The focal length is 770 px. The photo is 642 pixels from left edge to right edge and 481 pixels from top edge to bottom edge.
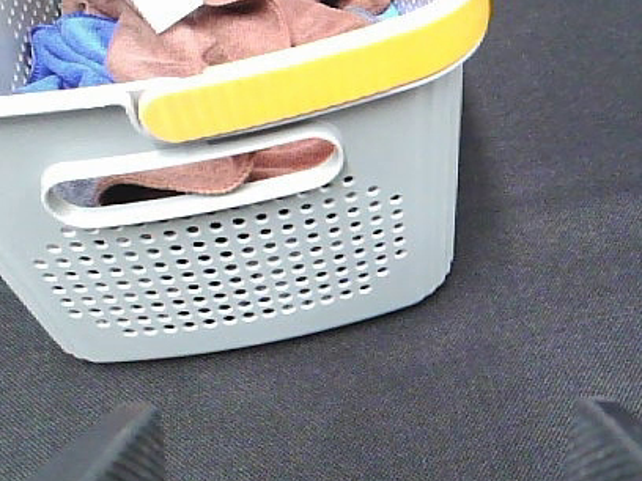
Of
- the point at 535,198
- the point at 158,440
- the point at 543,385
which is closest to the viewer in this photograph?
the point at 158,440

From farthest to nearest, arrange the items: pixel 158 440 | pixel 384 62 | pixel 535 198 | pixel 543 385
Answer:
pixel 535 198 > pixel 543 385 > pixel 384 62 > pixel 158 440

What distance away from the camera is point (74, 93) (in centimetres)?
29.0

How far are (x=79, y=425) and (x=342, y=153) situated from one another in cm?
21.1

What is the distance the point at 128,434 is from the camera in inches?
4.11

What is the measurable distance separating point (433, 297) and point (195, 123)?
202 millimetres

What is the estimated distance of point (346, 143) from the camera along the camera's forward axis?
1.067 ft

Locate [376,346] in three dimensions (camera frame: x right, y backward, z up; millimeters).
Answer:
(31, -423, -58)

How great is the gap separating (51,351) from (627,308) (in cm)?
32.3

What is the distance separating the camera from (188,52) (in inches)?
17.68

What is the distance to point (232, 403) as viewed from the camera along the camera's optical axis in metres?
0.41

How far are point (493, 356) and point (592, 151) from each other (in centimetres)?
17.2

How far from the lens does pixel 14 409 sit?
1.406ft

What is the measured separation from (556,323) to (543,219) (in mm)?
77

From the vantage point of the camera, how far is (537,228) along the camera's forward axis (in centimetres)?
46.3

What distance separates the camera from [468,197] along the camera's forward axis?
48.8cm

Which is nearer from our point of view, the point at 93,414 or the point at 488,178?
the point at 93,414

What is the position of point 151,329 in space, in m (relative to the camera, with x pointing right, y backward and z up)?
(-0.087, -0.407, -0.046)

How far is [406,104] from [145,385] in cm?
21.7

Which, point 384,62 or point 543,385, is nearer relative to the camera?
point 384,62

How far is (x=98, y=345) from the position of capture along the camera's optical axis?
0.42 metres

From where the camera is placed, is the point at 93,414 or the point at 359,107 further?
the point at 93,414

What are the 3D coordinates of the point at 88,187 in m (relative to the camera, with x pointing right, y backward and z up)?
(-0.101, -0.346, 0.023)
